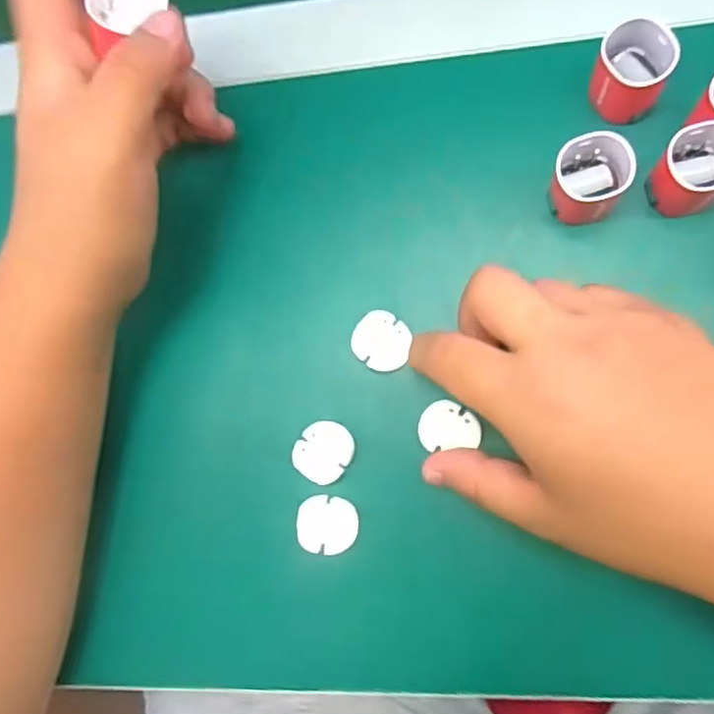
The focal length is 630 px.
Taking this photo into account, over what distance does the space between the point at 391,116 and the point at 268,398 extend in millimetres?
152

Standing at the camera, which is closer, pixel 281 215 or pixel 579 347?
pixel 579 347

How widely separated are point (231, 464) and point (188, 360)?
0.180ft

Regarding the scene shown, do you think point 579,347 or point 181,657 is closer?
point 579,347

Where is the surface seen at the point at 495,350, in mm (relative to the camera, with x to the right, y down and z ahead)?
(51, -3, 229)

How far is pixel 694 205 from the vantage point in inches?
10.55

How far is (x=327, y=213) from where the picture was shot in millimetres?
311

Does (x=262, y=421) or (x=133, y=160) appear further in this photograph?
(x=262, y=421)

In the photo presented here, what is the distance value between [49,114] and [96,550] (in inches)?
7.71

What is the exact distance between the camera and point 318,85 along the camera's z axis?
0.310 m

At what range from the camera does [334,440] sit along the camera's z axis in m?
0.292

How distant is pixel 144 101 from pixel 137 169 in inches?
0.95

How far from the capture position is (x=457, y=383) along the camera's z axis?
235 mm

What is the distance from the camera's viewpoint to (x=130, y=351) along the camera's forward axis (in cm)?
30.5

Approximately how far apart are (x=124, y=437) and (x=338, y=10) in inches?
9.34

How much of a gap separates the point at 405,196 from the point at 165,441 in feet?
0.548

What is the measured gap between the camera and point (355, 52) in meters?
0.307

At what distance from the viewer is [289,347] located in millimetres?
311

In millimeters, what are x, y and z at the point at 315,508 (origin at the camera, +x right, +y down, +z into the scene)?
(-19, 69, 291)

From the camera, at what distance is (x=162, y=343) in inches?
12.14

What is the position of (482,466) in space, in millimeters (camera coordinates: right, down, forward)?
(52, 44, 257)
